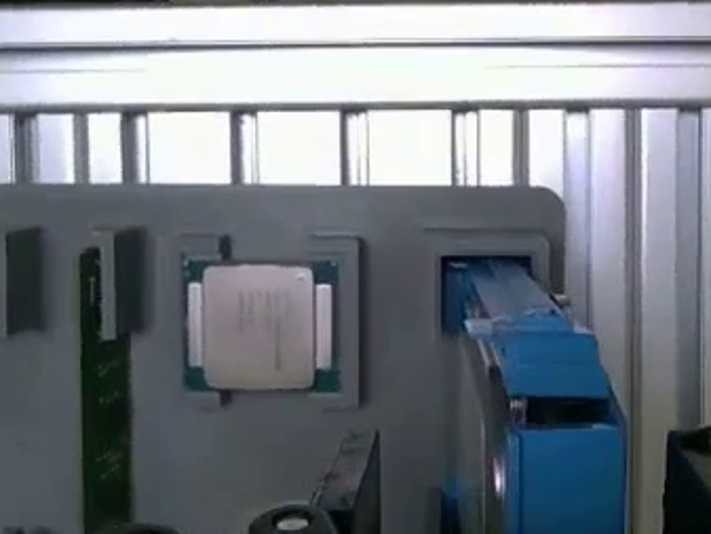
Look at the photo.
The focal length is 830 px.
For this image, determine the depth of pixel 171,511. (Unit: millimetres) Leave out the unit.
310
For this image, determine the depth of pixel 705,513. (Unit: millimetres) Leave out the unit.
112
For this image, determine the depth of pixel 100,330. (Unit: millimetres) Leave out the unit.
284
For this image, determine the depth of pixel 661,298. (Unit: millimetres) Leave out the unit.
288
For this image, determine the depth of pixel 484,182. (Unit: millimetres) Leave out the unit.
291
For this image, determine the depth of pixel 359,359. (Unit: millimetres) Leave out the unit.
285
